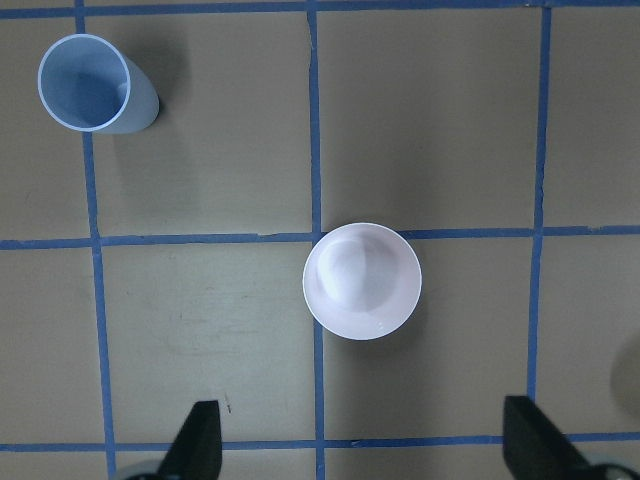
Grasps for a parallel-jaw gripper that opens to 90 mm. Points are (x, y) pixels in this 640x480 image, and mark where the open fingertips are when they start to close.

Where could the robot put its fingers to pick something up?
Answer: [[378, 268], [420, 250]]

